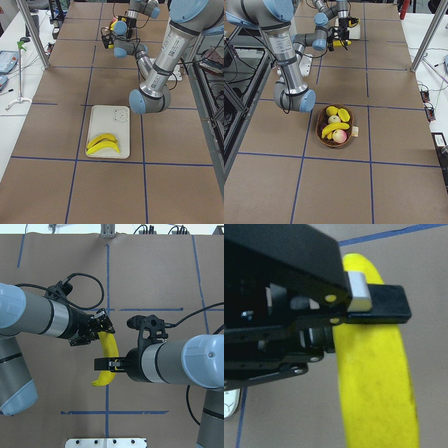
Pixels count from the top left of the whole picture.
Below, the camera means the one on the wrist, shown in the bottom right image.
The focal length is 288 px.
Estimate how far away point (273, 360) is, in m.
0.153
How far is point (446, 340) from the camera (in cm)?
37.2
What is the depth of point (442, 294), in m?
0.385
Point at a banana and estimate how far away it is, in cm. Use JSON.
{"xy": [378, 390], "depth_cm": 14.9}
